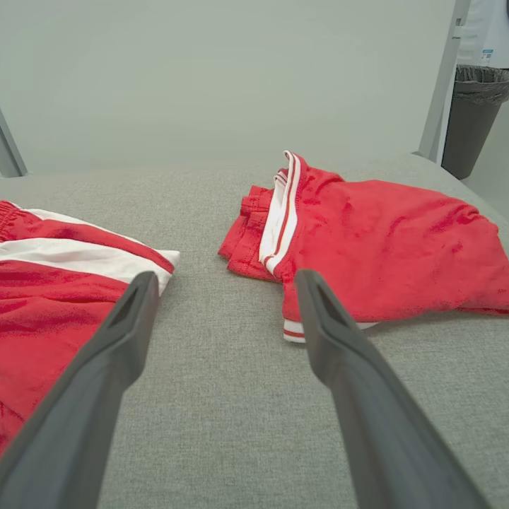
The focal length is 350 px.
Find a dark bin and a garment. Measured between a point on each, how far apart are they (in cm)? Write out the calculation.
Dark bin: at (483, 85), depth: about 90.1 cm
Garment: at (401, 246), depth: about 26.4 cm
Offset in the image plane: about 72.5 cm
Depth offset = 90.1 - 26.4 = 63.7 cm
Distance = sqrt(offset in the image plane^2 + depth offset^2) = sqrt(72.5^2 + 63.7^2) = 96.5 cm
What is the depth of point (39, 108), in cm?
73.9
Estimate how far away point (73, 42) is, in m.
0.658
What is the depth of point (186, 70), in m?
0.678
